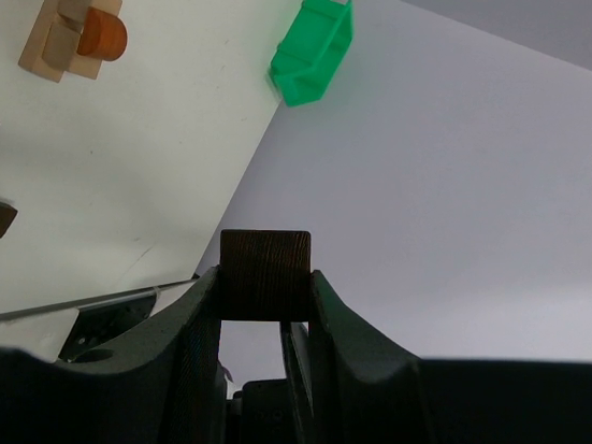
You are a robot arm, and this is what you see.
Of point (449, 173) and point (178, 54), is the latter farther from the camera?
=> no
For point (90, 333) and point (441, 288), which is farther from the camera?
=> point (441, 288)
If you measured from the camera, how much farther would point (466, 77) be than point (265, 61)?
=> 11.6 cm
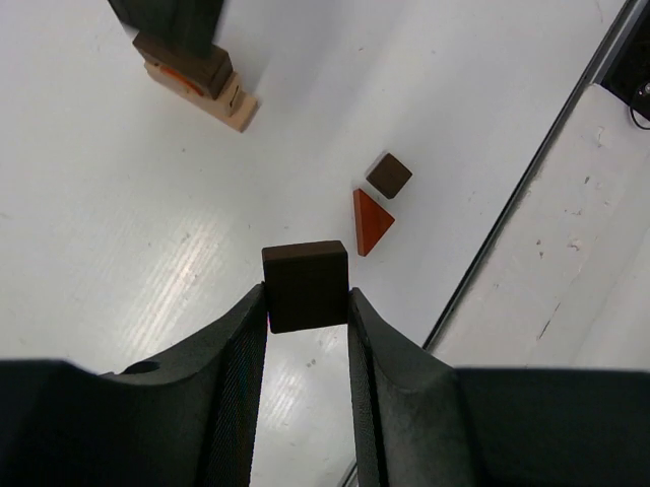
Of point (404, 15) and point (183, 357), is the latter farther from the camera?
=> no
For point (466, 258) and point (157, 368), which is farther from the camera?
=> point (466, 258)
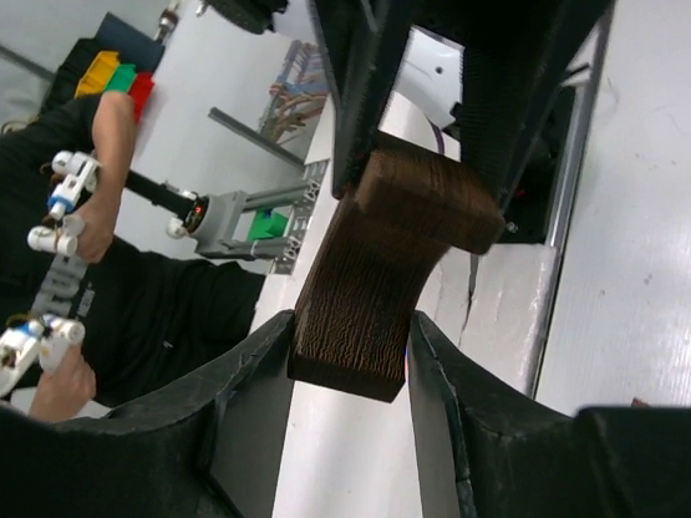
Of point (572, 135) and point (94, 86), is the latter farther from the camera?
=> yes
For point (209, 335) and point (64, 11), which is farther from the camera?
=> point (64, 11)
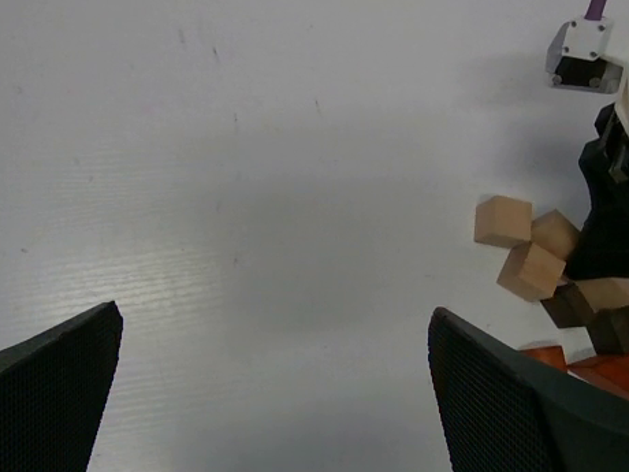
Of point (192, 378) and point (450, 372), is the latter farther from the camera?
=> no
